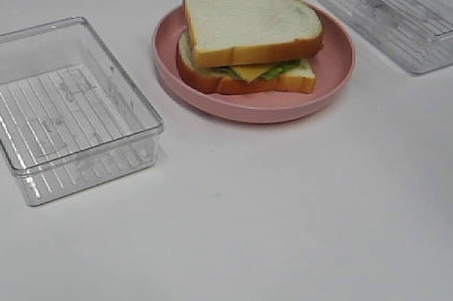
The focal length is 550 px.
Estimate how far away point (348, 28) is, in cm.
65.7
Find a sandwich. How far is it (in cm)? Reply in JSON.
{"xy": [246, 43], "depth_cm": 53.4}
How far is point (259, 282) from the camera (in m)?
0.423
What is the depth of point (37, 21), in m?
0.654
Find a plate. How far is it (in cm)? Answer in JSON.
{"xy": [332, 65], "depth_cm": 58.2}
